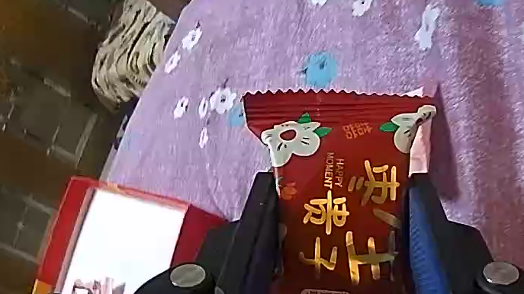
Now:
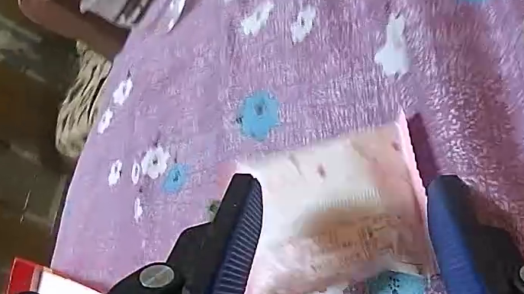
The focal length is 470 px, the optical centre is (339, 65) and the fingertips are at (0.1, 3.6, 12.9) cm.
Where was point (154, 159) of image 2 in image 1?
[222, 98]
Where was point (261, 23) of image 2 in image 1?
out of view
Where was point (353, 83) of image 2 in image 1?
[397, 53]
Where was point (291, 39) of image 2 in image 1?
[352, 14]
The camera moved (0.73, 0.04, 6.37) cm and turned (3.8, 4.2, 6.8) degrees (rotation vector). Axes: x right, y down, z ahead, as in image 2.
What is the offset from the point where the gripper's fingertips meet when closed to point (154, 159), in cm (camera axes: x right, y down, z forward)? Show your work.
In image 1: (222, 98)
Lens distortion: too large to triangulate
Depth by eye ~ 28.2 cm
Right of the camera ~ -11.9 cm
Down from the camera ~ 6.1 cm
From the fingertips = (right, down, depth) - fingertips = (-11.9, 6.1, 28.2) - (0.1, 3.6, 12.9) = (-12.0, 2.5, 15.3) cm
Between the fingers? no
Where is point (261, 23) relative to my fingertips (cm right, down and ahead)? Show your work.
In image 1: out of view, so can't triangulate
Depth by eye ~ 25.5 cm
Right of the camera = (x - centre x) * depth / focal length = (261 - 339) * 25.5 / 470 = -4.2 cm
Down from the camera = (y - centre y) * depth / focal length = (23 - 65) * 25.5 / 470 = -2.3 cm
From the fingertips = (right, down, depth) - fingertips = (-4.2, -2.3, 25.5) - (0.1, 3.6, 12.9) = (-4.3, -5.9, 12.6) cm
Between the fingers? no
